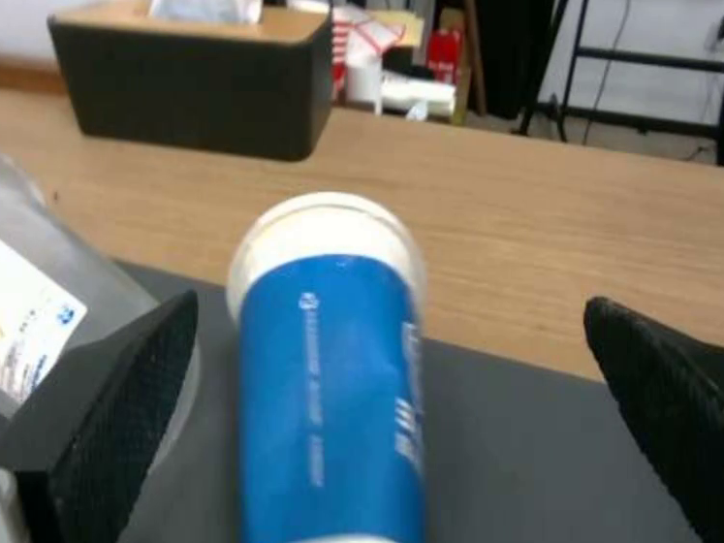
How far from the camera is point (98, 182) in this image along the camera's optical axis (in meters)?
0.38

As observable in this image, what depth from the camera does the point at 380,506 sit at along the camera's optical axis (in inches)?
5.74

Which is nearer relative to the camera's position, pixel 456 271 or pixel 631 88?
pixel 456 271

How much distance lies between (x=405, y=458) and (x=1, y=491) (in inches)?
4.59

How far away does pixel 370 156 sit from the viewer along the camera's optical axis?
425mm

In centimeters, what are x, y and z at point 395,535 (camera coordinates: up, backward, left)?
(-6.1, -14.4, -1.0)

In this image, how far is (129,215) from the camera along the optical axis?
347 millimetres

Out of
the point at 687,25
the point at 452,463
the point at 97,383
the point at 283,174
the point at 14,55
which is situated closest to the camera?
the point at 97,383

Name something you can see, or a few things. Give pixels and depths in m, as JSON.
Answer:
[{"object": "cup", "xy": [329, 402], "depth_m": 0.160}]

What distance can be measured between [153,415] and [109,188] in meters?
0.33

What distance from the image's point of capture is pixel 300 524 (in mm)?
144

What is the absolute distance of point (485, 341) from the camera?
0.28m

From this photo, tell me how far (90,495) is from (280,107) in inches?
13.58

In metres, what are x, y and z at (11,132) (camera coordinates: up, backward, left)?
(0.098, -0.430, 0.328)

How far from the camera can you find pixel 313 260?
183mm

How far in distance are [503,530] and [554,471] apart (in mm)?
38

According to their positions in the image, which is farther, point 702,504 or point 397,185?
point 397,185

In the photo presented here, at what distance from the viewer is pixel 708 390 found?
0.271ft
